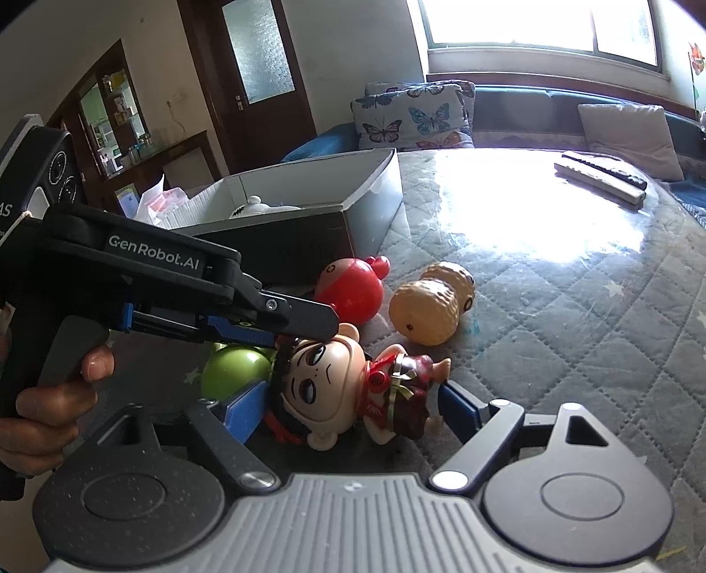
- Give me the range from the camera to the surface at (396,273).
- 29.3 cm
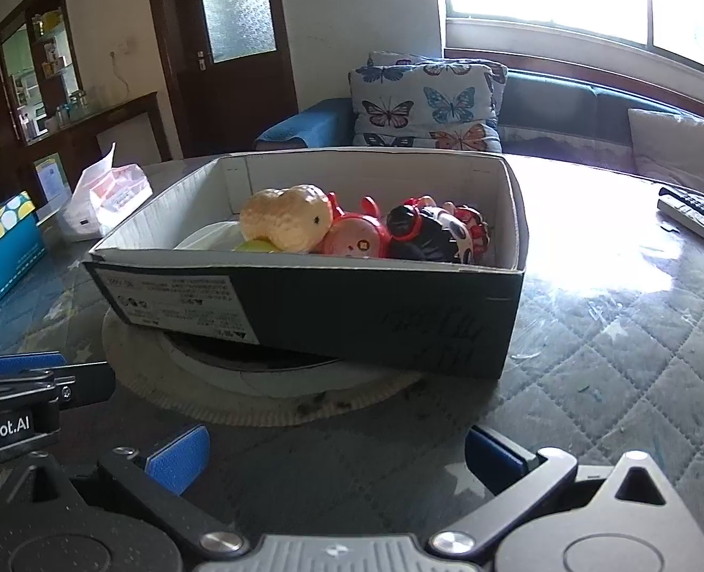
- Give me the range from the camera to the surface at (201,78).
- 225.4 cm
